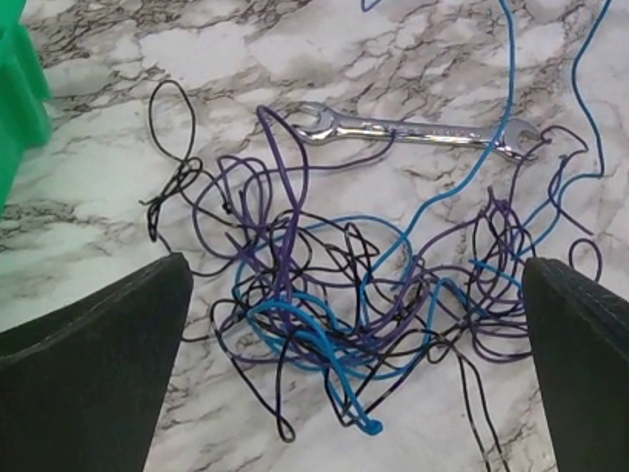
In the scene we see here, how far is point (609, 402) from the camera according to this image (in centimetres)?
9.4

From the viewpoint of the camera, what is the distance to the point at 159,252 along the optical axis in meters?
0.293

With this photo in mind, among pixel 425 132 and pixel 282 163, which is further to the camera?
pixel 425 132

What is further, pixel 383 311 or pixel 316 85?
pixel 316 85

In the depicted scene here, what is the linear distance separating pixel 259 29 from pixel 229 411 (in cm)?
21.2

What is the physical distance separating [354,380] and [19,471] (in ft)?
0.683

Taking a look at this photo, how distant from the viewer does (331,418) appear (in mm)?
276

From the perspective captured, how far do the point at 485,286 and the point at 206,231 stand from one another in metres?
0.145

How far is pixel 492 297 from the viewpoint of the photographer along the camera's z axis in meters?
0.311

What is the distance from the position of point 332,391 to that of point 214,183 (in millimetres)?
117

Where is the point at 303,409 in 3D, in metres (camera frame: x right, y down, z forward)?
(-0.004, 0.077, 0.276)

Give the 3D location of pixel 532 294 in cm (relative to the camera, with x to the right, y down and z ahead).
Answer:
(5.3, 1.4, 14.4)

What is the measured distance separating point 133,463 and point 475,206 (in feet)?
0.823

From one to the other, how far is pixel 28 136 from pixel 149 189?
0.058 metres

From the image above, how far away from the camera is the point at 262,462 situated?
0.870 ft

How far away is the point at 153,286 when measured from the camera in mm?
128

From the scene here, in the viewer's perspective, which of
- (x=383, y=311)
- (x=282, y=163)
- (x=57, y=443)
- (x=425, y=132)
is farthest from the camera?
(x=425, y=132)

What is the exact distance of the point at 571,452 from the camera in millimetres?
114

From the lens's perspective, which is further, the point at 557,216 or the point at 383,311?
the point at 557,216

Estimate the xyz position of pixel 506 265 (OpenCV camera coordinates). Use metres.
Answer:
(0.104, 0.016, 0.319)

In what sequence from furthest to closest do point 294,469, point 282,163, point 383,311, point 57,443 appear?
point 282,163 > point 383,311 > point 294,469 > point 57,443

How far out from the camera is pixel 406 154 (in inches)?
13.23

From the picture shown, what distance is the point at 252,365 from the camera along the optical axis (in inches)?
11.01
